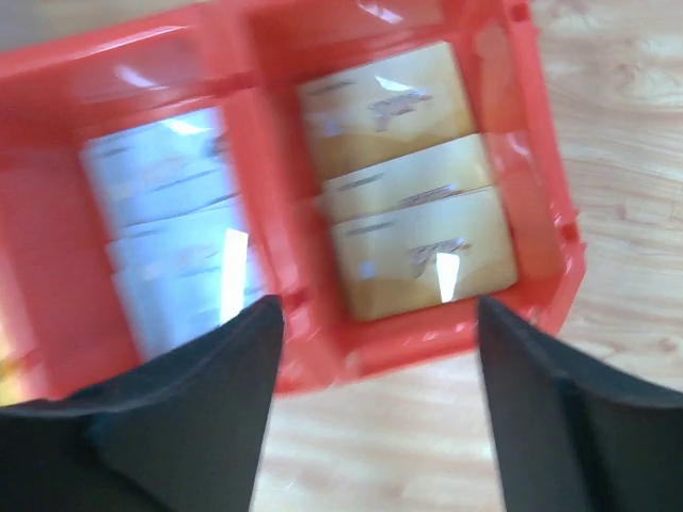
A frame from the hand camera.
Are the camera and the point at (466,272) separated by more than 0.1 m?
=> Yep.
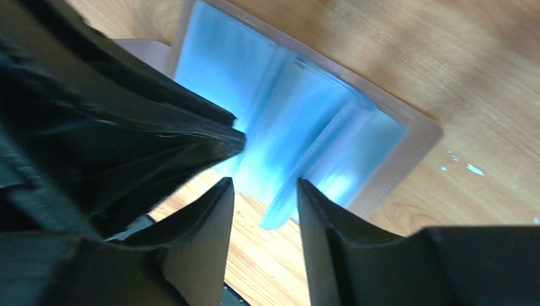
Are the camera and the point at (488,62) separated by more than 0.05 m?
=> Yep.
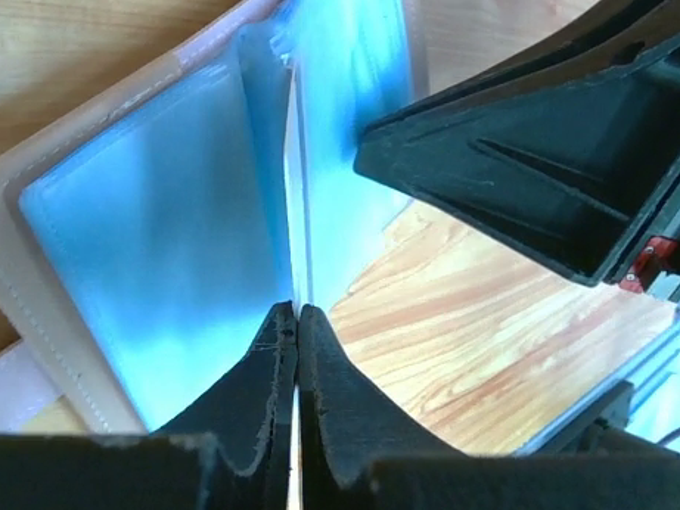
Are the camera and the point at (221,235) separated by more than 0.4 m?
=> Nope.
